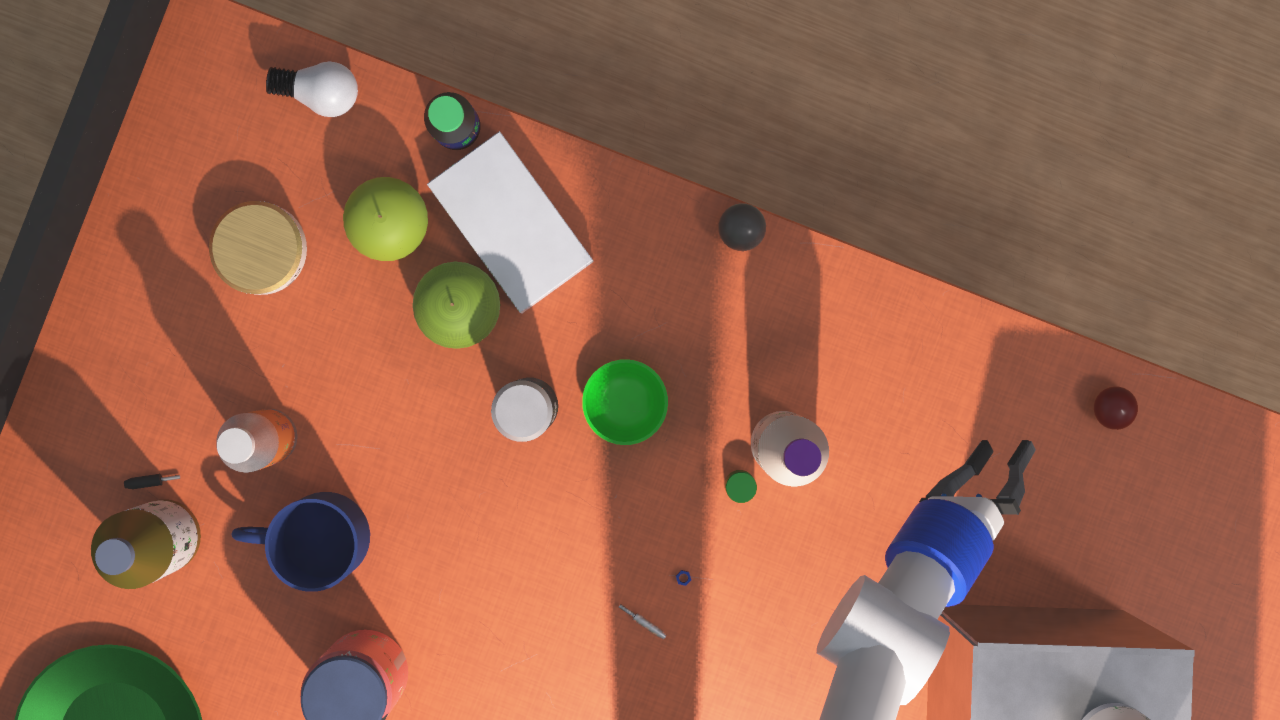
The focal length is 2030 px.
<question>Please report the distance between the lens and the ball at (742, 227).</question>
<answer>Approx. 1.84 metres</answer>
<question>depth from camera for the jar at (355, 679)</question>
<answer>Approx. 1.74 metres</answer>
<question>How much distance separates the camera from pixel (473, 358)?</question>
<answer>Approx. 1.88 metres</answer>
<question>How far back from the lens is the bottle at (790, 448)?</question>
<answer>Approx. 1.65 metres</answer>
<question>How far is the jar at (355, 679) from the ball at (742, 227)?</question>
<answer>Approx. 0.53 metres</answer>
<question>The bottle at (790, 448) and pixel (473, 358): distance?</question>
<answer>Approx. 0.37 metres</answer>
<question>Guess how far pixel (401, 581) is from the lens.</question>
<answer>Approx. 1.89 metres</answer>
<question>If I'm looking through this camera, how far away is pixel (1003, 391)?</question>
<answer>Approx. 1.88 metres</answer>
